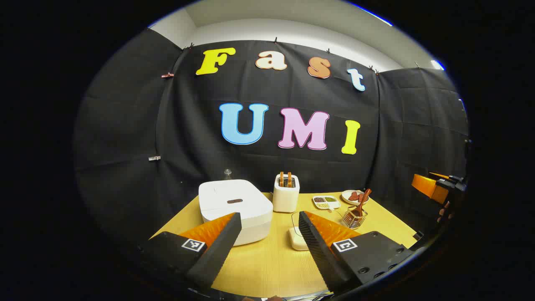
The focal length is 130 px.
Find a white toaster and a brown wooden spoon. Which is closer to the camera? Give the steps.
White toaster: at (286, 193), depth: about 59.2 cm
Brown wooden spoon: at (362, 201), depth: about 46.5 cm
Depths: 46.5 < 59.2
Closer: brown wooden spoon
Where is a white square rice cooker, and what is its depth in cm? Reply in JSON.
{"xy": [234, 207], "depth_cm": 34.7}
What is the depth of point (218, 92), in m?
0.80
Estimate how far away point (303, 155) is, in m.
0.88
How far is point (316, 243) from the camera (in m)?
0.08
